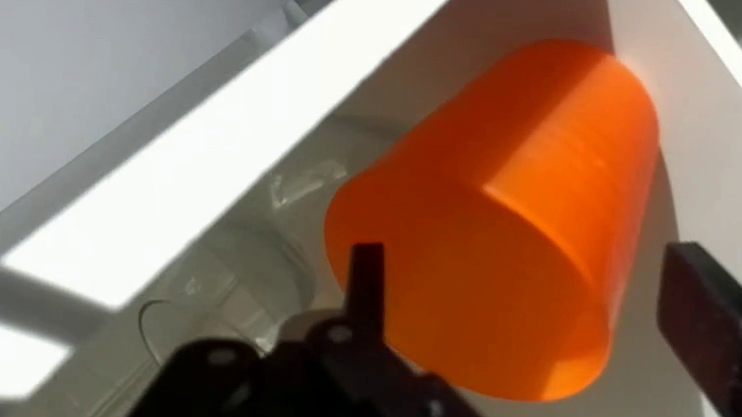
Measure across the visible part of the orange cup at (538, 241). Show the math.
Physical size ≈ 6.9 cm
Edges: (432, 113), (613, 333)
Size in the image = √((613 - 432)² + (333 - 113)²) = 285 px
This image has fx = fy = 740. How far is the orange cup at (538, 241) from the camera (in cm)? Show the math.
Distance from the camera = focal length · physical size / size in the image = 740 · 6.9 / 285 = 17.9 cm
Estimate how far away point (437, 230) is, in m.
0.17
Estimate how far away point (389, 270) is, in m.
0.19
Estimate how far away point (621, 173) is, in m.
0.18
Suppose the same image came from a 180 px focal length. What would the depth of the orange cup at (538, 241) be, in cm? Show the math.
Distance from the camera = focal length · physical size / size in the image = 180 · 6.9 / 285 = 4.4 cm
